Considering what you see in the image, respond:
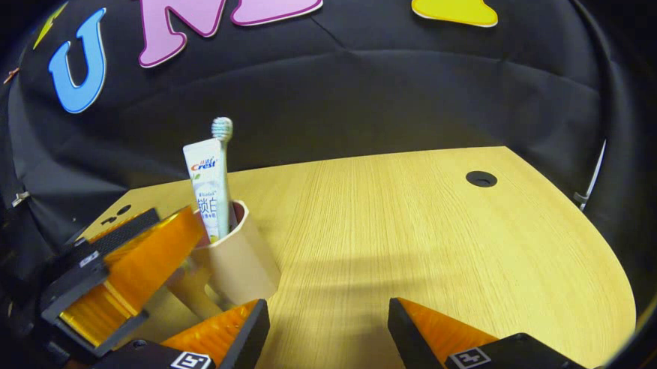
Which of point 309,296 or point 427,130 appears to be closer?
point 309,296

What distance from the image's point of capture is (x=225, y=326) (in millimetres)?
96

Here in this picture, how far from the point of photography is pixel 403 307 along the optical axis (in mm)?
119

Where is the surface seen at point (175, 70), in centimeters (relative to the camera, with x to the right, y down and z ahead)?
(-29.1, -25.3, 34.4)

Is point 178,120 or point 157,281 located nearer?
point 157,281

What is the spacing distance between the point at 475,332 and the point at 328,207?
280mm

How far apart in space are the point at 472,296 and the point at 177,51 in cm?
58.3

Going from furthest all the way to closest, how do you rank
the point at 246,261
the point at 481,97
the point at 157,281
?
the point at 481,97 → the point at 246,261 → the point at 157,281

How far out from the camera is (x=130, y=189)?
625 millimetres

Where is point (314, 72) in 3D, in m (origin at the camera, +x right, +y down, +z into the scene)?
(-0.023, -0.217, 0.371)

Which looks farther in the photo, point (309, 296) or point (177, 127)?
point (177, 127)

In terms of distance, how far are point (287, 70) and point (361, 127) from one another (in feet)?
0.595

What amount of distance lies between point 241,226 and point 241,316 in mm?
91

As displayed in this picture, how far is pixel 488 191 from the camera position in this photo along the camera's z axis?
29.8 centimetres

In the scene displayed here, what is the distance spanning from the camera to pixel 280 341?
6.35 inches

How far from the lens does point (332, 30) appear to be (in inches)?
12.50

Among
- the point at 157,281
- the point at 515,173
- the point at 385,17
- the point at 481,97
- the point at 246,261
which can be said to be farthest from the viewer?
the point at 481,97

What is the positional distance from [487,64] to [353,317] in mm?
494

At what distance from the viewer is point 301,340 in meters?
0.161

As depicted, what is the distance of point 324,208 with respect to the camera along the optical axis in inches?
13.44

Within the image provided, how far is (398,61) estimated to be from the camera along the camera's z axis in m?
0.349

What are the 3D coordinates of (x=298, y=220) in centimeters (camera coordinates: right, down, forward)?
(-4.2, 5.6, 32.7)

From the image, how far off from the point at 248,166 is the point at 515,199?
1.720 feet
